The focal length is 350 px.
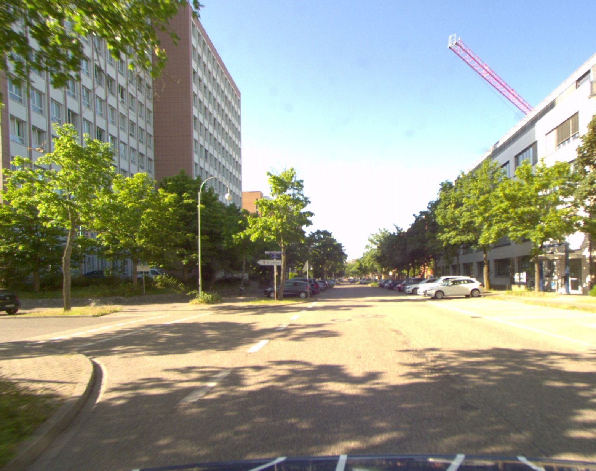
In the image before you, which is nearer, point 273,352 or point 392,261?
point 273,352

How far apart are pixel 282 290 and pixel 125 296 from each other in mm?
10472

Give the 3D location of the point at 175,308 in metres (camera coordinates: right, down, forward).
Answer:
(-6.85, 4.28, 20.60)

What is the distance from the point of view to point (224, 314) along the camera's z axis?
17746mm

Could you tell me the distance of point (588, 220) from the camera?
1938cm

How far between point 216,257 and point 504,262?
3107cm

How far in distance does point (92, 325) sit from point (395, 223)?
51.2 metres

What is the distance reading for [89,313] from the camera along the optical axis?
18.3 meters

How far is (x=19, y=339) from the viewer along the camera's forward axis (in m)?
12.2

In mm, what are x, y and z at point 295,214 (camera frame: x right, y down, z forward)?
(35, -1366, 23949)

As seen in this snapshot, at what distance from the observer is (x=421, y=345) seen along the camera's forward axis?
25.4ft

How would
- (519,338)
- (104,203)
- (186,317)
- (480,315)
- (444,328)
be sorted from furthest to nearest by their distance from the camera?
(104,203) → (186,317) → (480,315) → (444,328) → (519,338)

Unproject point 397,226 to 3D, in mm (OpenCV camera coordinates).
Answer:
(17660, -1571, 59133)

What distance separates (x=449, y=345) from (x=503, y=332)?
9.58 ft

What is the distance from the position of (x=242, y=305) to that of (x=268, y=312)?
4.47 m

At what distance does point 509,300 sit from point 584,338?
12.8m

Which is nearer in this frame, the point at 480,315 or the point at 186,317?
the point at 480,315

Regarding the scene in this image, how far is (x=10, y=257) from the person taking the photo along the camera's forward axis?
24471mm

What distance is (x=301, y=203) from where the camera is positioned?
78.7 ft

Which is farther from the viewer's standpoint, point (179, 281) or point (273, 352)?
point (179, 281)

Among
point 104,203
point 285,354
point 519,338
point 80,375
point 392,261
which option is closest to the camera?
point 80,375

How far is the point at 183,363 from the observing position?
732cm

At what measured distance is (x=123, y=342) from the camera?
1053 cm
